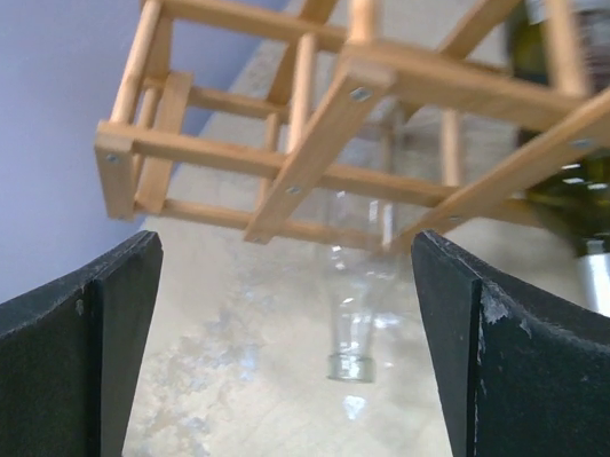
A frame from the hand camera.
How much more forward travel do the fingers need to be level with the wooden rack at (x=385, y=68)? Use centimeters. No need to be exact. 8
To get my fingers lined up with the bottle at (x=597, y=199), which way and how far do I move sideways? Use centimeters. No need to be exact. right 16
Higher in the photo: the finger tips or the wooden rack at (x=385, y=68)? the wooden rack at (x=385, y=68)
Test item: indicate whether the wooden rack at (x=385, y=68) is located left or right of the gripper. right
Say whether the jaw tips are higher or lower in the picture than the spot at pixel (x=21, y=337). higher
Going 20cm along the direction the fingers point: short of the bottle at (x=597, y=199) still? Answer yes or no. no
